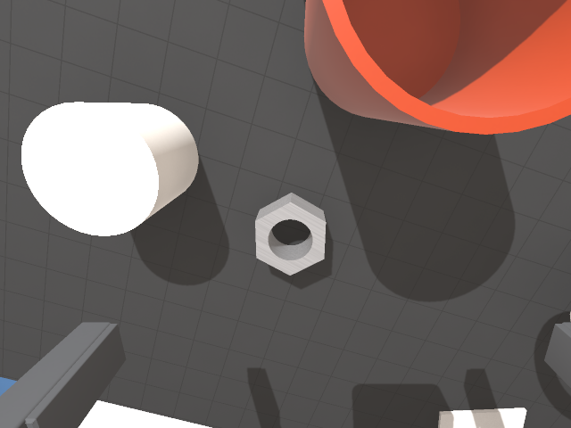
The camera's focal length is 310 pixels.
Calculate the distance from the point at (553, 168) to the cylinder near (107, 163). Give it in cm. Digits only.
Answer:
19.2
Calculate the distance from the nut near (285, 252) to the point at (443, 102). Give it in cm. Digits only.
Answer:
9.3
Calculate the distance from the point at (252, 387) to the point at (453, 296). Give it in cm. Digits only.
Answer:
13.3
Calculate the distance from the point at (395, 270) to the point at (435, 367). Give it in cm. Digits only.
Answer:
7.3
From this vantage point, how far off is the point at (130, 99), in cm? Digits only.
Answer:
14.4
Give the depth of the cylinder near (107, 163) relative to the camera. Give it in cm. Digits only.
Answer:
10.9
